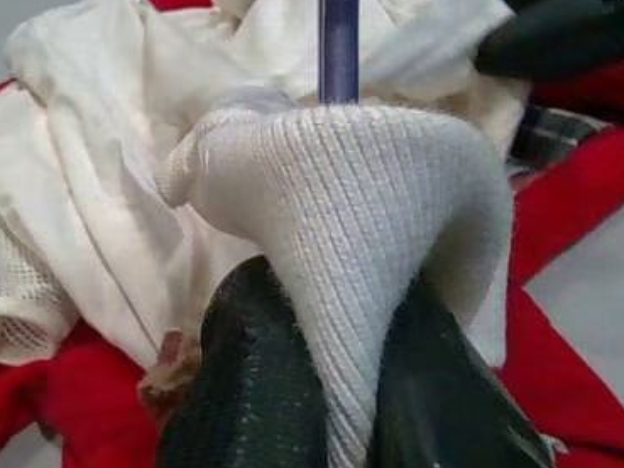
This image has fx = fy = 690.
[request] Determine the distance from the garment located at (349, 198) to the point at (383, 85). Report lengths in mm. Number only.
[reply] 191
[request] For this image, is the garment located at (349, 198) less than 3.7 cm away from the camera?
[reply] No.
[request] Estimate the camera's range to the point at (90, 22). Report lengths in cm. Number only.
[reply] 34
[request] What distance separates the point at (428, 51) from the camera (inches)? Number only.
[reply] 10
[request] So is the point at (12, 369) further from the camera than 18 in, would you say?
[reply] No.
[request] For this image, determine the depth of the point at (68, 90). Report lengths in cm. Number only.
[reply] 31
